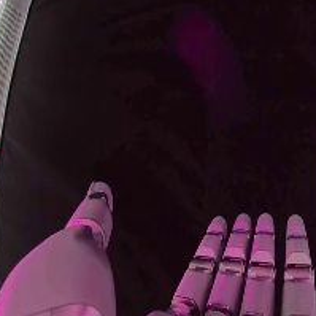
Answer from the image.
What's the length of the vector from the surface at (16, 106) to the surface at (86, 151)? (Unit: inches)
27.0 inches

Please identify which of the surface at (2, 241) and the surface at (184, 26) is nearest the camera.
the surface at (184, 26)

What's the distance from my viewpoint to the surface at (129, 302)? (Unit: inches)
23.2 inches

